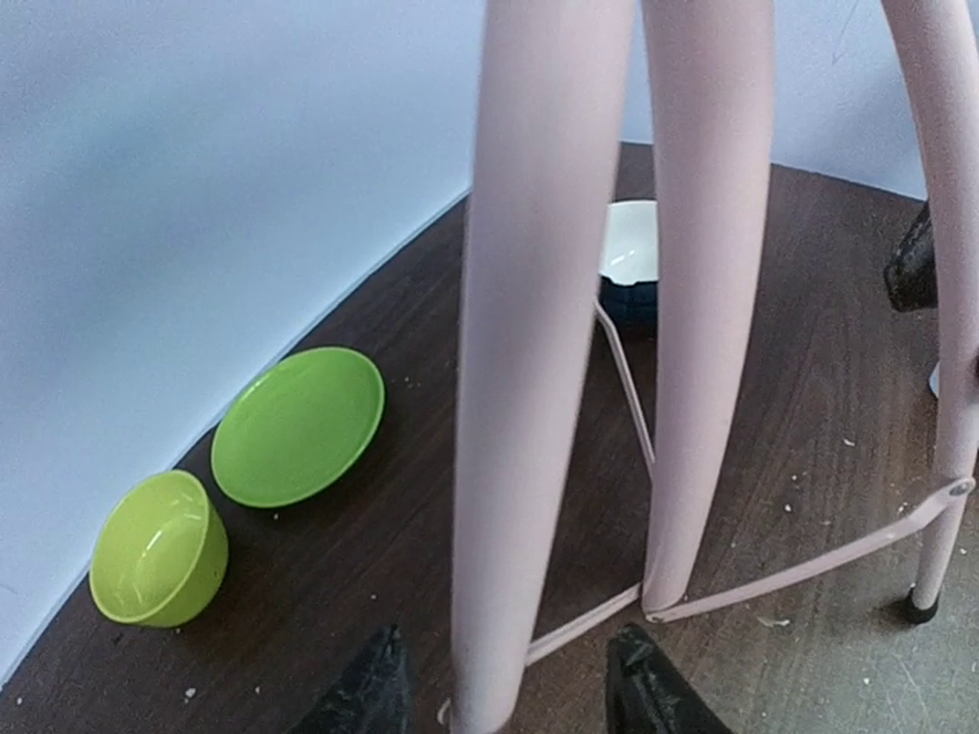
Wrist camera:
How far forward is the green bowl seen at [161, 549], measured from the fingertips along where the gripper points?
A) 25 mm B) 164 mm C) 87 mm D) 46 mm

B

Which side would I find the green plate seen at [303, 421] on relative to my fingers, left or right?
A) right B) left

B

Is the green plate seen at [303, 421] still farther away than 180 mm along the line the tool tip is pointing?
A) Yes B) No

A

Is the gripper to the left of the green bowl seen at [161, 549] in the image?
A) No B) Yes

A

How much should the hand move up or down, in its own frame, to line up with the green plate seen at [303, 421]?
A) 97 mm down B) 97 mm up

A

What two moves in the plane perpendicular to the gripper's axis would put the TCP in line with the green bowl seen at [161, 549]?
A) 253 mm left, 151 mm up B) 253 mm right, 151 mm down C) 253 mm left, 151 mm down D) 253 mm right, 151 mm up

C

